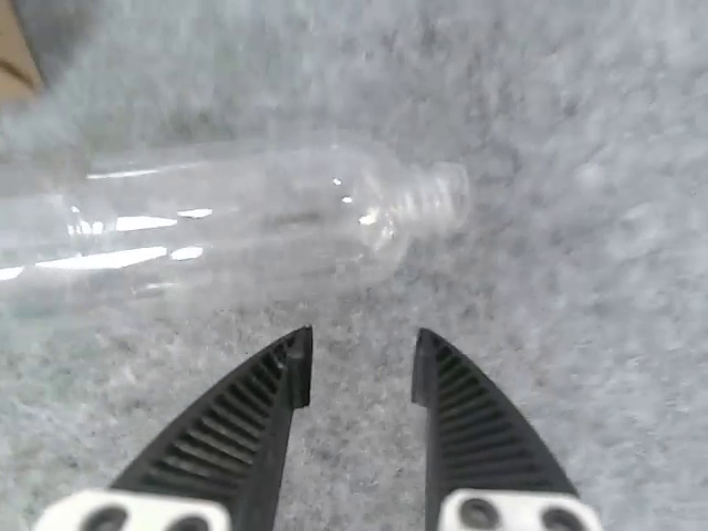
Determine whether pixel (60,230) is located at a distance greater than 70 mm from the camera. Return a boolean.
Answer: True
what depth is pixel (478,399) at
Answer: Approx. 107 mm.
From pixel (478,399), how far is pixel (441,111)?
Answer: Approx. 87 mm.
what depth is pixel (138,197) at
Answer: Approx. 145 mm.
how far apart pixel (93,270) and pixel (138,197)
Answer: Approx. 25 mm.
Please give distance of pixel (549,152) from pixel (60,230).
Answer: Approx. 147 mm.
